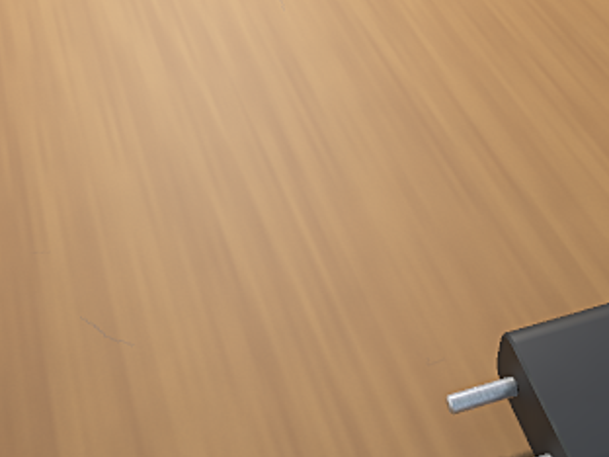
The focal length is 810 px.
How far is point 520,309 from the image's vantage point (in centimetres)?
20.0

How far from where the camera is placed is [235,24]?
28.6cm

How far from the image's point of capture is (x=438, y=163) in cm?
23.5

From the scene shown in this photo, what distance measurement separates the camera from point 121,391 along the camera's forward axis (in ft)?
0.644

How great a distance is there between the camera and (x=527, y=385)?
167 mm

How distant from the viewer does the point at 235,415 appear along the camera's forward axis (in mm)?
189

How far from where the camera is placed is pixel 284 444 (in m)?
0.183

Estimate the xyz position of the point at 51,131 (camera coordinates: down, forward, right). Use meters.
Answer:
(-0.030, 0.258, -0.079)

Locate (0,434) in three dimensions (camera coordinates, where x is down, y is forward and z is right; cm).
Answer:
(4.8, 19.2, -7.0)

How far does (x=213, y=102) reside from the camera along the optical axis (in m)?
0.260

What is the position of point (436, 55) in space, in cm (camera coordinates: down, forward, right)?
(-5.8, 26.6, 4.4)

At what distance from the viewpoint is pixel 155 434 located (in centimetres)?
18.8
